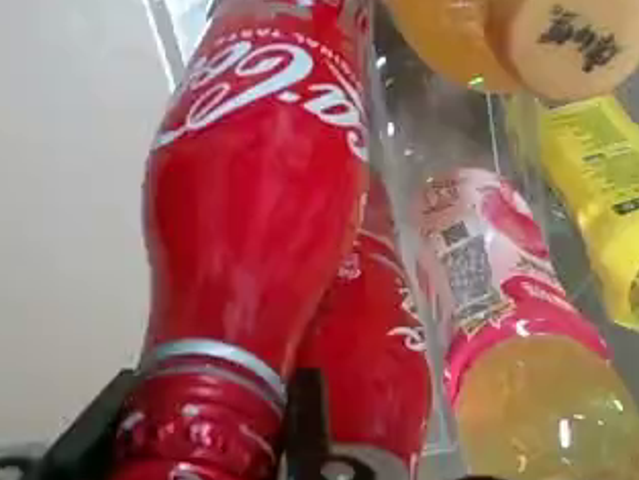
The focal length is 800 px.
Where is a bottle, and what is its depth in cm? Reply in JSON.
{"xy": [258, 164], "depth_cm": 16.1}
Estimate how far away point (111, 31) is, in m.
0.470
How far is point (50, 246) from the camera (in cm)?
53.9
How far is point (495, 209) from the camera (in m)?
0.379
